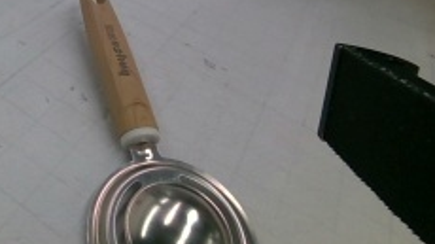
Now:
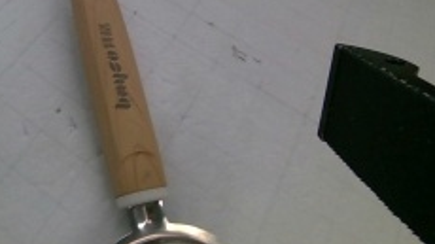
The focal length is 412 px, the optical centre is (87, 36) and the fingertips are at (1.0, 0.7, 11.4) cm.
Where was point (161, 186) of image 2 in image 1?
[155, 125]
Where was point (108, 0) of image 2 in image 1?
[110, 13]
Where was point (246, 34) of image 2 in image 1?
[214, 53]
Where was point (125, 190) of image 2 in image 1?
[128, 127]
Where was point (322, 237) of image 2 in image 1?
[283, 181]
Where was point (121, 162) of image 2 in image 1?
[124, 110]
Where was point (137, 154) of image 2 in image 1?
[135, 104]
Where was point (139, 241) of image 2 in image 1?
[138, 164]
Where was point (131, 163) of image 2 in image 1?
[131, 110]
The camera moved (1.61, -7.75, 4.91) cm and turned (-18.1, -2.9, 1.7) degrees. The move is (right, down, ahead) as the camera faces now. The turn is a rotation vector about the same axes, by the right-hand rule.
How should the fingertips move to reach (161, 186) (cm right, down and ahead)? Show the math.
Same point in image 1: (155, 125)
Lens distortion: small
With the camera's turn undone = (155, 125) rotated by (18.1, 2.9, -1.7) degrees = (176, -9)
Shift in y = -9 - 186 = -195 px
Pixels from centre = -9 - 36 = -45 px
Depth = (focal length * move down - pixels from centre * move ahead) / shift = (412 * (-7.75) - (-45) * 4.91) / (-195) = (-3193 - (-220.95)) / (-195) = -2972.05 / (-195) = 15.2 cm
Right of the camera = (x - centre x) * depth / focal length = (161 - 87) * 15.2 / 412 = 2.7 cm
Down from the camera = (y - centre y) * depth / focal length = (186 - 36) * 15.2 / 412 = 5.5 cm
From the fingertips = (right, down, depth) - fingertips = (2.7, 5.5, 15.2) - (1.0, 0.7, 11.4) = (1.7, 4.8, 3.8) cm
Would closing now pinch that exact spot? no
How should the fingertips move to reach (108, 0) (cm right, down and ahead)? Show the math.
Same point in image 1: (110, 13)
Lens distortion: small
With the camera's turn undone = (110, 13) rotated by (18.1, 2.9, -1.7) degrees = (131, -126)
Shift in y = -126 - 0 = -126 px
Pixels from centre = -126 - 36 = -162 px
Depth = (focal length * move down - pixels from centre * move ahead) / shift = (412 * (-7.75) - (-162) * 4.91) / (-126) = (-3193 - (-795.42)) / (-126) = -2397.58 / (-126) = 19.0 cm
Right of the camera = (x - centre x) * depth / focal length = (108 - 87) * 19.0 / 412 = 1.0 cm
Down from the camera = (y - centre y) * depth / focal length = (0 - 36) * 19.0 / 412 = -1.7 cm
From the fingertips = (right, down, depth) - fingertips = (1.0, -1.7, 19.0) - (1.0, 0.7, 11.4) = (0.0, -2.4, 7.6) cm
Would closing now pinch that exact spot? no
